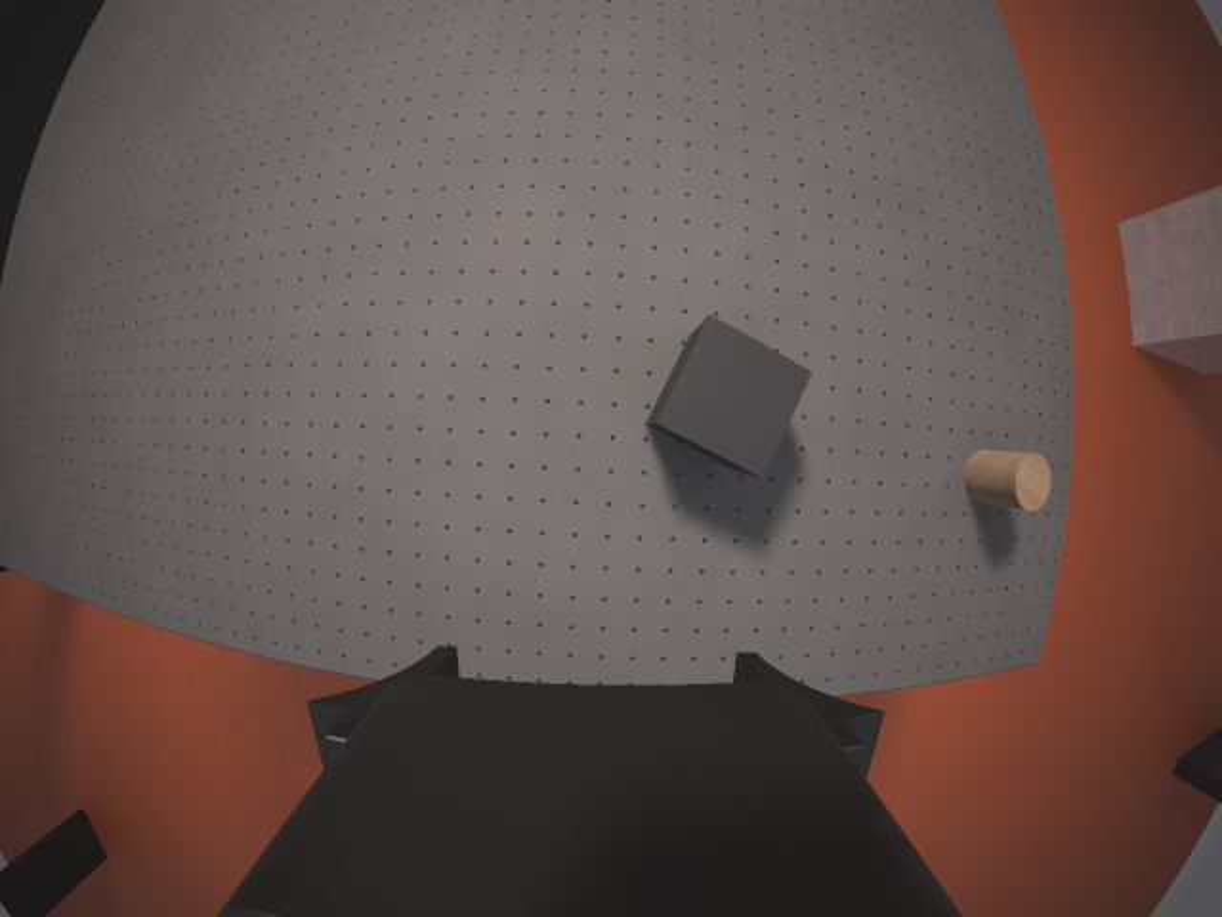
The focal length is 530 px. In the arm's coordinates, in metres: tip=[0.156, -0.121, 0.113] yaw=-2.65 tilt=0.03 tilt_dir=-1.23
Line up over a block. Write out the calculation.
Block: at (730, 398)
Spot straight below the gripper: (597, 557)
Gap right in the picture ≈ 0.052 m
Gap up in the picture ≈ 0.076 m
Picture right, in the arm's axes = (cos(yaw), sin(yaw)) = (cos(-2.65), sin(-2.65)) = (-0.882, -0.472)
Picture up, in the arm's axes = (-sin(yaw), cos(yaw)) = (0.472, -0.882)
Move = gap right * picture right + gap up * picture up = 0.052 * (-0.882, -0.472) + 0.076 * (0.472, -0.882) = (-0.010, -0.092) m
New position = tip + move = (0.156, -0.121) + (-0.010, -0.092) = (0.146, -0.213) m
Distance to move = sqrt((-0.010)^2 + (-0.092)^2) = 0.093 m
Lined up to begin with (within 0.02 m)? 0.093 >= 0.02, so no
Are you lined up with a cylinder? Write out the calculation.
Cylinder: at (1009, 478)
Spot straight below the gripper: (597, 557)
Gap right in the picture ≈ 0.213 m
Gap up in the picture ≈ 0.045 m
Picture right, in the arm's axes = (cos(yaw), sin(yaw)) = (cos(-2.65), sin(-2.65)) = (-0.882, -0.472)
Picture up, in the arm's axes = (-sin(yaw), cos(yaw)) = (0.472, -0.882)
Move = gap right * picture right + gap up * picture up = 0.213 * (-0.882, -0.472) + 0.045 * (0.472, -0.882) = (-0.167, -0.140) m
New position = tip + move = (0.156, -0.121) + (-0.167, -0.140) = (-0.011, -0.261) m
Distance to move = sqrt((-0.167)^2 + (-0.140)^2) = 0.218 m
Lined up (within 0.02 m)? 0.218 >= 0.02, so no
